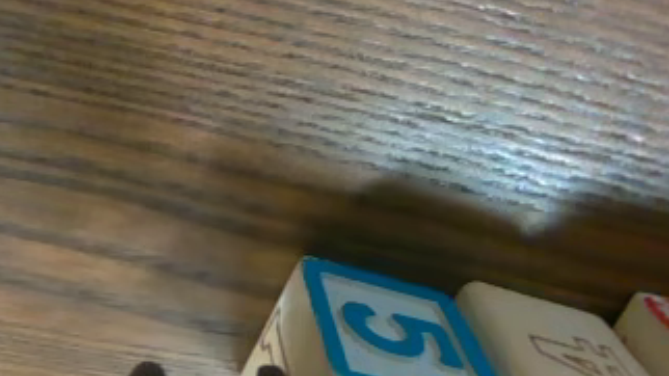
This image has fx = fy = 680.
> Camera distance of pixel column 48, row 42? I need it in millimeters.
approximately 90 millimeters
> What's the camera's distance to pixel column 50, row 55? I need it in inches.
approximately 3.6 inches
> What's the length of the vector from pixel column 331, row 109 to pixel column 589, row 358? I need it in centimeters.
approximately 5.8 centimeters
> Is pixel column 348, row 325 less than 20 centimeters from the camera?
yes
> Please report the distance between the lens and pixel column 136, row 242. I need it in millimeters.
approximately 109 millimeters
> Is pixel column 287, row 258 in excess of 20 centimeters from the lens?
no
